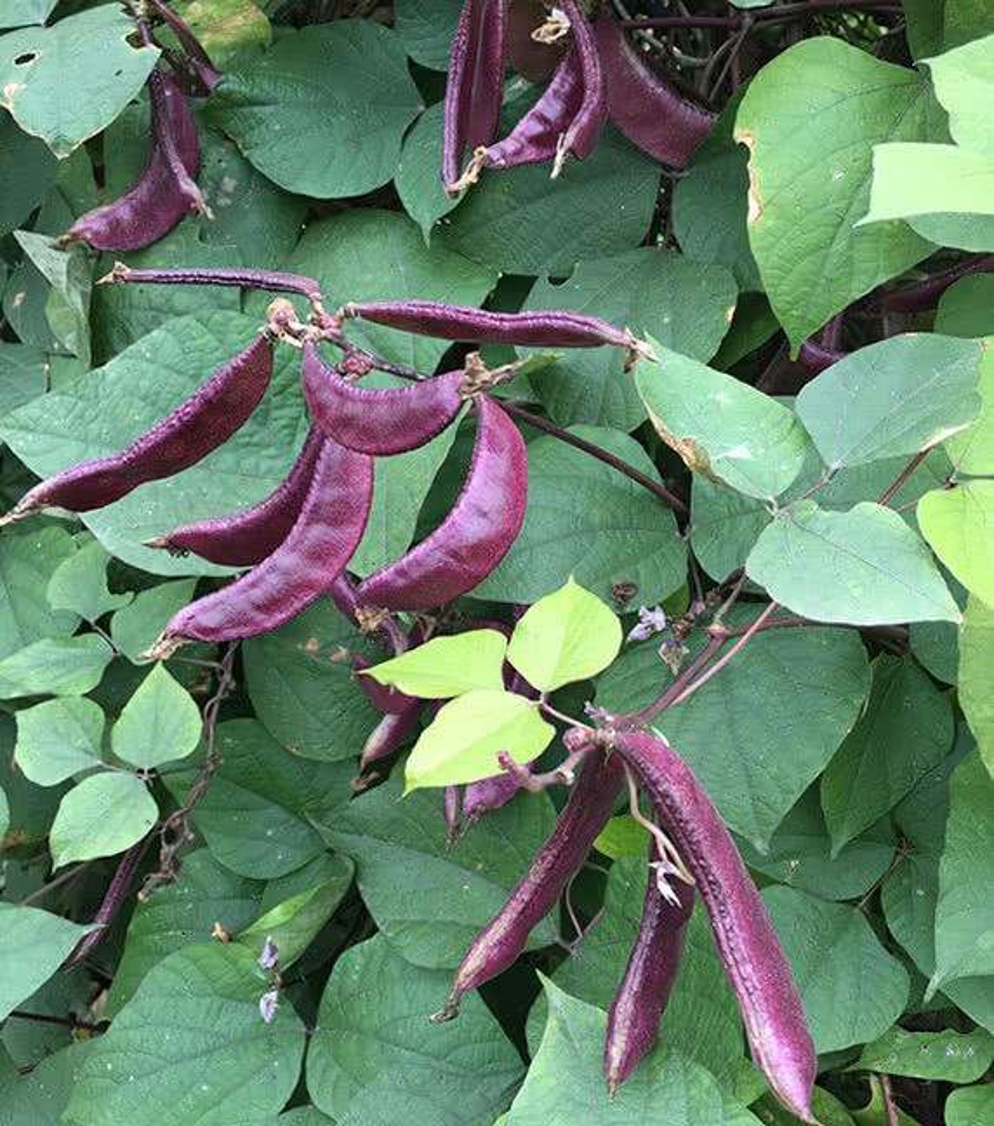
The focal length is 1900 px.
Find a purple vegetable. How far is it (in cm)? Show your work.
Position in the image: (730, 918)
Edge pixels: (643, 734), (814, 1119)
Size in the image = sqrt((814 - 643)^2 + (1119 - 734)^2) = 421 px
True size ≈ 12.4 cm
Distance from the camera = focal length * true size / size in the image = 1900 * 12.4 / 421 = 56.0 cm
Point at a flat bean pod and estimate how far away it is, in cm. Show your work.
Position in the image: (464, 523)
Edge pixels: (407, 609), (520, 435)
Size in the image = sqrt((520 - 407)^2 + (609 - 435)^2) = 207 px
True size ≈ 6.8 cm
Distance from the camera = focal length * true size / size in the image = 1900 * 6.8 / 207 = 62.4 cm
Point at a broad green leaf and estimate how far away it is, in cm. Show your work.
Position in the image: (822, 176)
Edge pixels: (795, 346), (833, 40)
Size in the image = sqrt((833 - 795)^2 + (346 - 40)^2) = 308 px
True size ≈ 11.2 cm
Distance from the camera = focal length * true size / size in the image = 1900 * 11.2 / 308 = 69.1 cm
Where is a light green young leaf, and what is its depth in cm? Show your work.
Position in the image: (850, 567)
Edge pixels: (753, 548), (951, 596)
Size in the image = sqrt((951 - 753)^2 + (596 - 548)^2) = 204 px
True size ≈ 6.1 cm
Distance from the camera = focal length * true size / size in the image = 1900 * 6.1 / 204 = 56.8 cm
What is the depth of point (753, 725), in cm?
67.5
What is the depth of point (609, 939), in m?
0.722
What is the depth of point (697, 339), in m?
0.753
